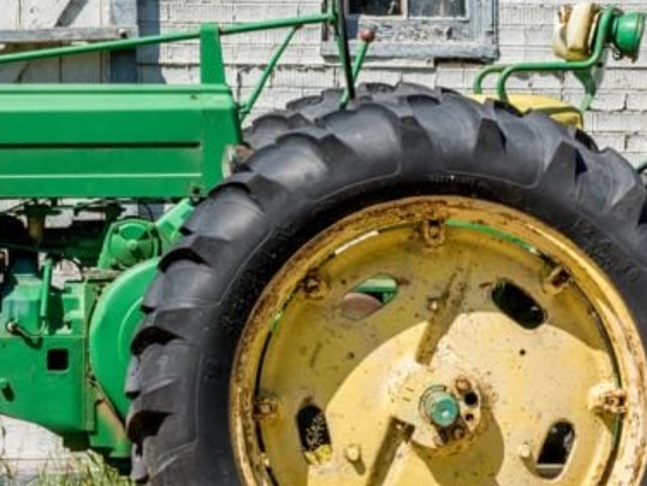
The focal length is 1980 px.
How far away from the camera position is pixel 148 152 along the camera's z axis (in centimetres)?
544

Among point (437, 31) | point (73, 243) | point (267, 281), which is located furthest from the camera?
point (437, 31)

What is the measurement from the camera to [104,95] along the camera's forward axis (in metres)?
5.49

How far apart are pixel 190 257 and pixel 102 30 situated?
3792 millimetres

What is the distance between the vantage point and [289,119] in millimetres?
5859

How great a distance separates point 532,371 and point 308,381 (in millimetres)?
556

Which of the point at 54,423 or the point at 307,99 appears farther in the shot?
the point at 307,99

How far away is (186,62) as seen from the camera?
8.62 metres

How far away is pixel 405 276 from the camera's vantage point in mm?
4952

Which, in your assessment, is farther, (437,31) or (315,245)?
(437,31)

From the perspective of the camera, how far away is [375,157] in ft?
15.6

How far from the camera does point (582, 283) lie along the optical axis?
488 cm

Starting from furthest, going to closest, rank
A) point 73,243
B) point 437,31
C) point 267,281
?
point 437,31 → point 73,243 → point 267,281

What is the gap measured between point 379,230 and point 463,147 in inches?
12.0

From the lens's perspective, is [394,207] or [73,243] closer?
[394,207]

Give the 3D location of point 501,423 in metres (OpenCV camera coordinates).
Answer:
(0.44, 0.45, 4.94)

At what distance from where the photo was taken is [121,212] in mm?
5842

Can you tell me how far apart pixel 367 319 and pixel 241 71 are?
3740 mm

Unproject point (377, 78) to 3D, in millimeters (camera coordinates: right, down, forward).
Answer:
(236, -717, 8660)

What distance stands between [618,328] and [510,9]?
4016mm

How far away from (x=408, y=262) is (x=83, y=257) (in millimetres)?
1242

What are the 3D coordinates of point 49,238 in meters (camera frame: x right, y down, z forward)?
(-0.80, -0.01, 5.73)

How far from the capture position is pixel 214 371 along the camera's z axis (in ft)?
15.4
